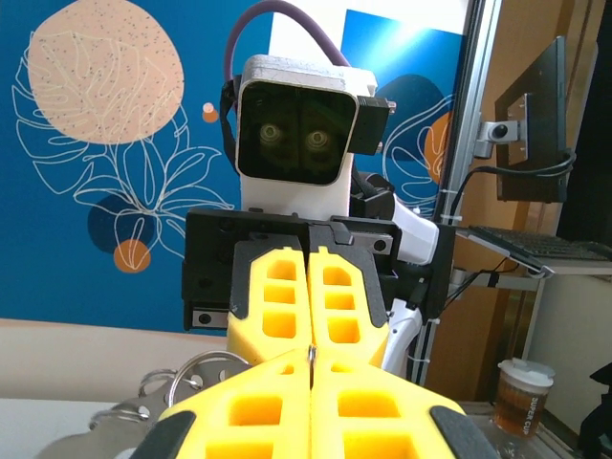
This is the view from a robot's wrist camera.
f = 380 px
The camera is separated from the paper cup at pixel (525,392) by seventy-two centimetres.
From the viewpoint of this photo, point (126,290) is sixty-six centimetres away.
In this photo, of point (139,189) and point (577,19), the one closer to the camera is point (139,189).
